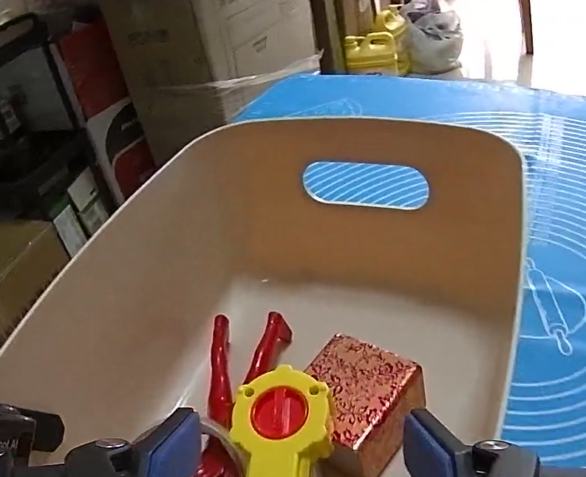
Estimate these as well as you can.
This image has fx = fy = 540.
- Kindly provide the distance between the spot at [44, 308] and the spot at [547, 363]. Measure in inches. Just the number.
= 10.8
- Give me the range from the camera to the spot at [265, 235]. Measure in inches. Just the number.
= 14.9
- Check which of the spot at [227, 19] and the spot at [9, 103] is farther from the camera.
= spot at [9, 103]
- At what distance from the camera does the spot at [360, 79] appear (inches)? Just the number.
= 26.0
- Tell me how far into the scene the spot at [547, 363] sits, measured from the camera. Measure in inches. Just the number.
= 11.5
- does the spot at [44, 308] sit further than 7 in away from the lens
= Yes.
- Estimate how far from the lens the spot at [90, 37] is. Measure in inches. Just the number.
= 40.7
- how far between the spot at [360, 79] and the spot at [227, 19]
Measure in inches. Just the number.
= 17.3
